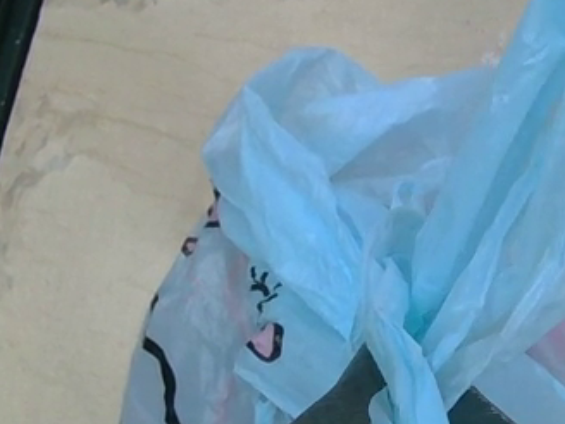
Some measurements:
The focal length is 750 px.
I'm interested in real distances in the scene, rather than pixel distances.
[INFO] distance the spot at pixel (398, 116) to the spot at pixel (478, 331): 154 millimeters
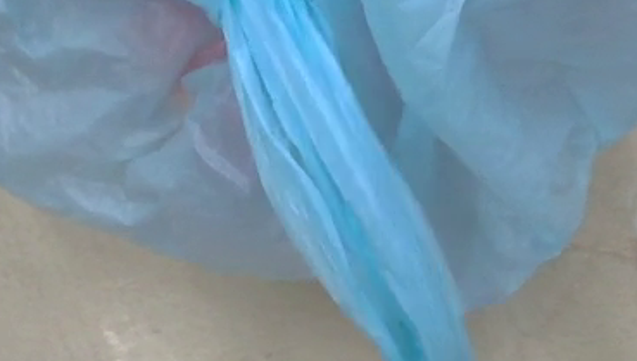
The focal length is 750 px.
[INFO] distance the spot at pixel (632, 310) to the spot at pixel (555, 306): 30 millimeters
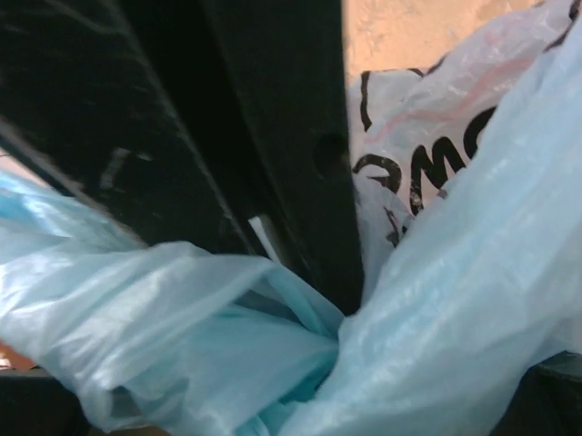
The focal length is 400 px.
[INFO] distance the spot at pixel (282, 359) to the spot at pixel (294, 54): 55 millimeters
